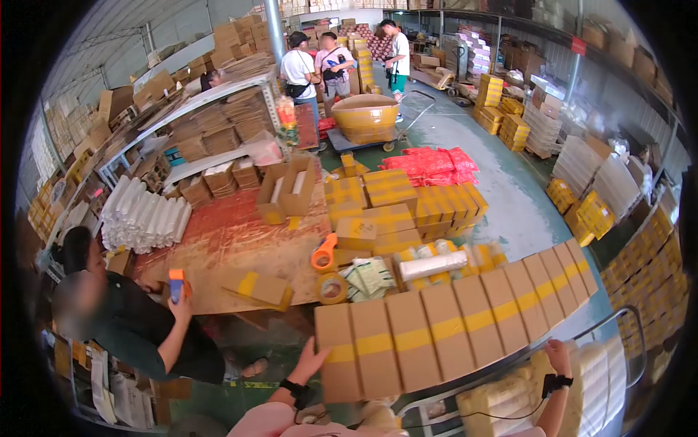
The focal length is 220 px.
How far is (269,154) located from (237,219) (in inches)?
15.61

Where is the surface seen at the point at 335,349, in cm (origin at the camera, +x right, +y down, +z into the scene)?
(-5.8, 34.3, 53.8)

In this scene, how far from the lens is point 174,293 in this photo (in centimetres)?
55.0

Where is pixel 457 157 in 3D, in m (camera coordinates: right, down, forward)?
(0.849, -0.554, 1.707)

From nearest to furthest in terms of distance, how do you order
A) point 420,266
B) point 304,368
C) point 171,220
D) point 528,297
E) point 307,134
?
1. point 304,368
2. point 528,297
3. point 420,266
4. point 171,220
5. point 307,134

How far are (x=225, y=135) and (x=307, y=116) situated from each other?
0.860m

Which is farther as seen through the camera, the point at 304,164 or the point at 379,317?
the point at 304,164

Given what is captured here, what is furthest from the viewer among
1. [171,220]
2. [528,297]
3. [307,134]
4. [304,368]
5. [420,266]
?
[307,134]

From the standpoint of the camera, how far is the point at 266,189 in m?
1.045

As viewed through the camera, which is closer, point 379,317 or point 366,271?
point 379,317

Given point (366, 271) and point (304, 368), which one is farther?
point (366, 271)

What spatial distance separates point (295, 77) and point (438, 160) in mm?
1760

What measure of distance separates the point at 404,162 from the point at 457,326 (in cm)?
136.9

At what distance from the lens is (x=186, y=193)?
110.7 cm

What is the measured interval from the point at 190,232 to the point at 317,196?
0.808m

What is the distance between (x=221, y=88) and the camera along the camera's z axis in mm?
831

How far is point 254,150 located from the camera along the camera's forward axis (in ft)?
3.495

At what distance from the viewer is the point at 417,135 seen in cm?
326.9

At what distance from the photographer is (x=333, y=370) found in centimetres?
50.8

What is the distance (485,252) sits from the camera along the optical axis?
0.988 meters

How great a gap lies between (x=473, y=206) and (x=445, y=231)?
12.01 inches

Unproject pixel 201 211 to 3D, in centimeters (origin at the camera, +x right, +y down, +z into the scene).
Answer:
(-97.7, -6.9, 116.1)

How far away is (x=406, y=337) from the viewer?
0.545 metres
